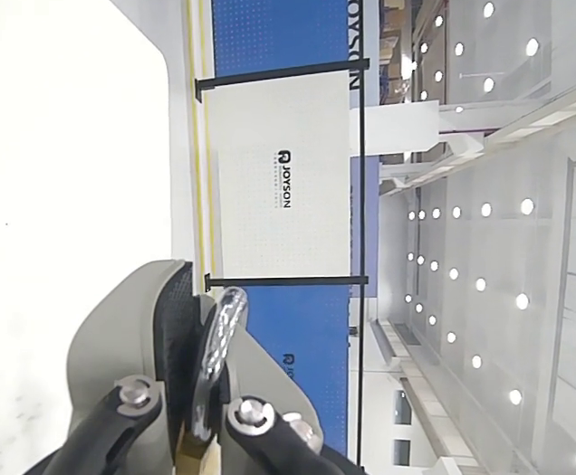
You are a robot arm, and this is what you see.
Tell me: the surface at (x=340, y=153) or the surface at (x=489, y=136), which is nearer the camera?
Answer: the surface at (x=340, y=153)
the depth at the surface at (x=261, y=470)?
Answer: 0.08 m
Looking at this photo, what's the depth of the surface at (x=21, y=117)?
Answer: 0.32 m
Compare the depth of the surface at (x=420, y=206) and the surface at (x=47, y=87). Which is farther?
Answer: the surface at (x=420, y=206)
